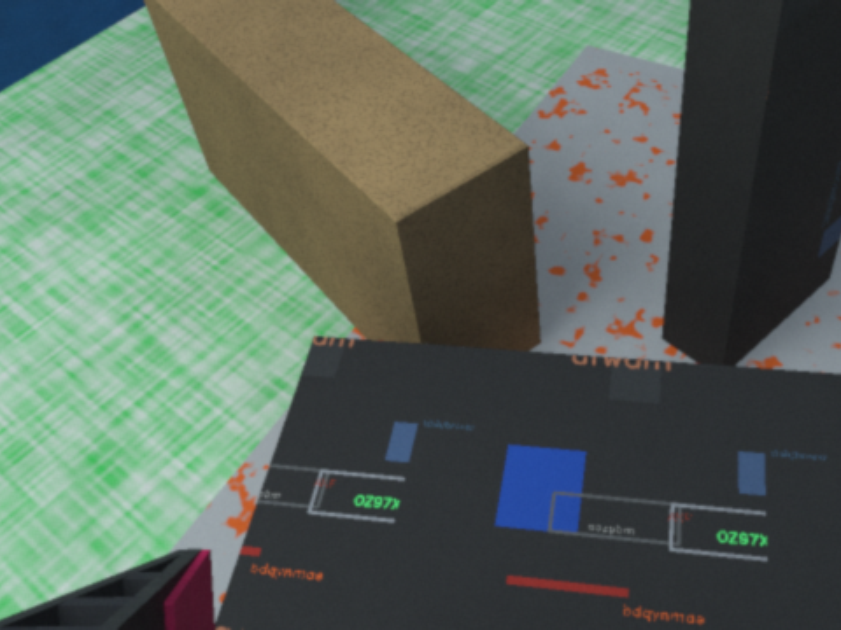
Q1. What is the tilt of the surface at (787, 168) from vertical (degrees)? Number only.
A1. 0

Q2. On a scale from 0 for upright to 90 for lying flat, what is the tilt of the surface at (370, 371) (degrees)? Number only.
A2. 90

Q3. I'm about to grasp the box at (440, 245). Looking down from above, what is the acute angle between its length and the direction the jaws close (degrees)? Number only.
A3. 52

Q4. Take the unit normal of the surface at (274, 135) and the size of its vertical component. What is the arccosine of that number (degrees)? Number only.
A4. 90

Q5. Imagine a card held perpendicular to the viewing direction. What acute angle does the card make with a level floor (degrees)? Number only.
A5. 42

